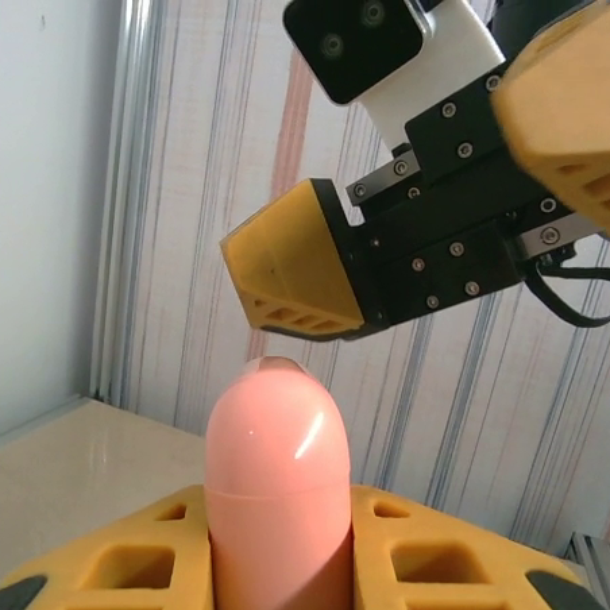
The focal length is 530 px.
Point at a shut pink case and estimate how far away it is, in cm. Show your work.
Pixel: (277, 501)
Opposite edges: (207, 506), (350, 500)
Size in pixels = √((350 - 207)² + (506 - 500)²) = 143 px
Real size ≈ 2.0 cm
Depth = focal length × real size / size in pixels = 530 × 2.0 / 143 = 7.4 cm
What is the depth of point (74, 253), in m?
0.84
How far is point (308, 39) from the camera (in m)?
0.20
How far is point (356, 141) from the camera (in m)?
0.69
